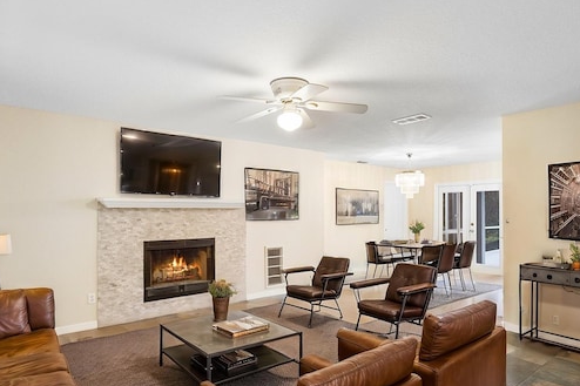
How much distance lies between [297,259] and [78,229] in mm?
3498

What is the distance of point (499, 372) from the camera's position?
232 centimetres

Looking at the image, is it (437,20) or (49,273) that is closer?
(437,20)

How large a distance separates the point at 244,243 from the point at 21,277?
2878 mm

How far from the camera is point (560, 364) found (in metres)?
3.45

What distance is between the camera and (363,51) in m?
2.81

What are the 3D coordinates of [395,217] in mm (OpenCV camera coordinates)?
(2656, 628, 9654)

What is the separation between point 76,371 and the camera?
3.42 metres

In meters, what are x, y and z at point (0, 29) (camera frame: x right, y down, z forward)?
(-1.83, -1.03, 2.55)

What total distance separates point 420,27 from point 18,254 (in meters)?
4.54

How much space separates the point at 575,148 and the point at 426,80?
1953 millimetres

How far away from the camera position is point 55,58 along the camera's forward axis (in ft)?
9.76

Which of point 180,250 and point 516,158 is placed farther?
point 180,250

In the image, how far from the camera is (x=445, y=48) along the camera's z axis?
2753 millimetres

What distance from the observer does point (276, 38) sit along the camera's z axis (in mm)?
2617

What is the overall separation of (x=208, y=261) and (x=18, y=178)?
2.54 m

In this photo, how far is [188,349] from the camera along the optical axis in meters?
3.52

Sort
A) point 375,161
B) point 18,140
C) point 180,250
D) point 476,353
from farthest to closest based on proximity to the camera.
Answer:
point 375,161 > point 180,250 > point 18,140 > point 476,353

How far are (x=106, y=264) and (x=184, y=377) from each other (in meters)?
2.17

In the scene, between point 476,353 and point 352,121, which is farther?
point 352,121

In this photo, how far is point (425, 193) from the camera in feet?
31.8

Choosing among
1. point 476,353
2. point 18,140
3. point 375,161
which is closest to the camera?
point 476,353

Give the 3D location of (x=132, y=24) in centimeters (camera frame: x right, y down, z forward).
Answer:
(-97, -104, 245)
